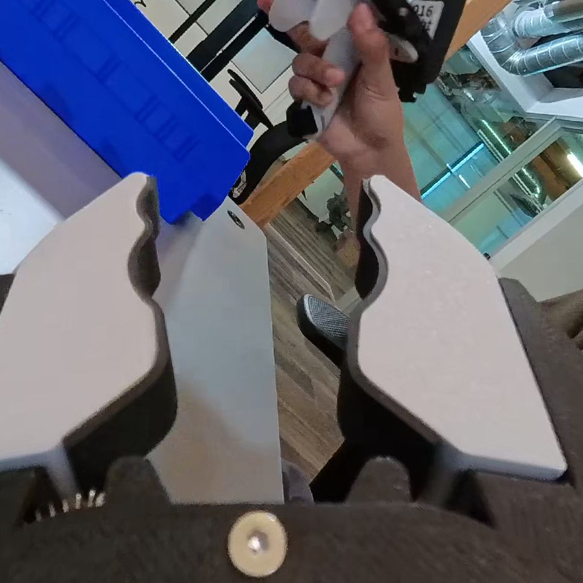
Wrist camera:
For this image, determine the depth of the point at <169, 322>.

Roughly 32.6 centimetres from the viewpoint.

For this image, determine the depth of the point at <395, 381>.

Roughly 7.6 centimetres from the viewpoint.

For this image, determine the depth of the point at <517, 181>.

Roughly 465.1 centimetres from the viewpoint.

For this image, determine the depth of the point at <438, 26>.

Roughly 37.8 centimetres from the viewpoint.

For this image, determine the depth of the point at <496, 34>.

Roughly 378.1 centimetres from the viewpoint.

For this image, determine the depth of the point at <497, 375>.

Roughly 7.7 centimetres from the viewpoint.

